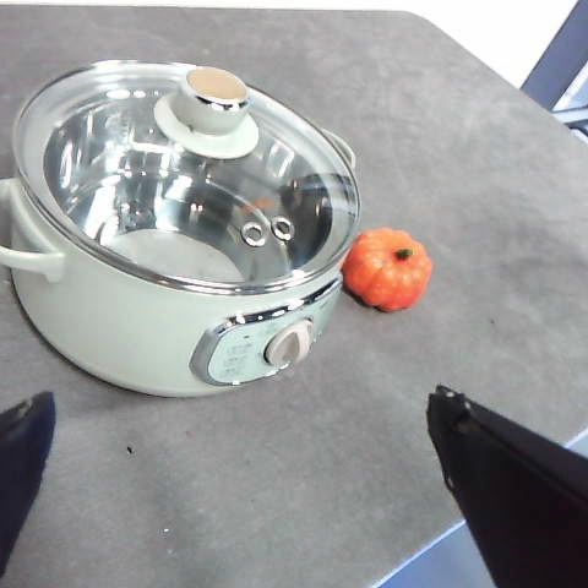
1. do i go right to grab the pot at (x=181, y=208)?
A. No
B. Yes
A
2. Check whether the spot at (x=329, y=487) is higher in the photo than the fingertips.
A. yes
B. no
B
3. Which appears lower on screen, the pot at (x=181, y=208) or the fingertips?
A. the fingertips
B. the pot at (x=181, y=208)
A
